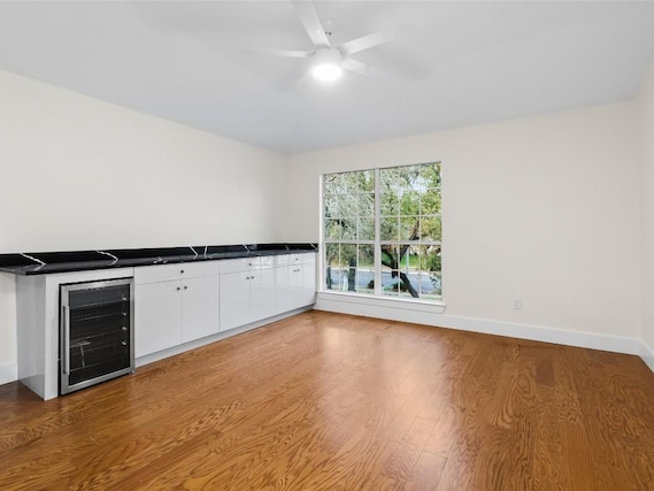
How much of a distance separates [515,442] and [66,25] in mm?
3734

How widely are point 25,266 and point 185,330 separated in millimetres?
1361

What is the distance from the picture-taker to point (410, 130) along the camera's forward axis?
14.0ft

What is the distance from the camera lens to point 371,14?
2147 mm

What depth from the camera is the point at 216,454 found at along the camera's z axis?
5.76ft

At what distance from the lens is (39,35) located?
2.23 metres

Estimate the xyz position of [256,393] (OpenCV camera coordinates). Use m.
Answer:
(-0.51, 1.07, 2.45)

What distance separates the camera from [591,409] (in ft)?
7.45

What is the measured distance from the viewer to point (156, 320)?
299 centimetres

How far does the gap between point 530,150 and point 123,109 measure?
431 cm

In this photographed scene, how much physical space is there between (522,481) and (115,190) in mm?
3851

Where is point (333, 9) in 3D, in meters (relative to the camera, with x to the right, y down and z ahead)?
(0.04, -1.46, 2.11)

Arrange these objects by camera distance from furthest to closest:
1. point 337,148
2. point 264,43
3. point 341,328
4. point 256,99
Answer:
1. point 337,148
2. point 341,328
3. point 256,99
4. point 264,43

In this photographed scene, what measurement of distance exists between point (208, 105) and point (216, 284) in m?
1.86

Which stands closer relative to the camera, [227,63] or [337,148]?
[227,63]

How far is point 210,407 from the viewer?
224 cm

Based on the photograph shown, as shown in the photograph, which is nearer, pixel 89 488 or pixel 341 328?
pixel 89 488

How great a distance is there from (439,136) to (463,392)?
306 cm

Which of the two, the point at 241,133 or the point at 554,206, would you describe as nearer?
the point at 554,206

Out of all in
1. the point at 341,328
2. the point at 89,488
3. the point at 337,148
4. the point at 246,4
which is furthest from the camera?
the point at 337,148

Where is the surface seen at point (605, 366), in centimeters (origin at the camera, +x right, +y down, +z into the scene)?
(242, 105, 305)

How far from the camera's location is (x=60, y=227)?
293 cm

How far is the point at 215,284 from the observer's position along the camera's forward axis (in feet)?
11.6
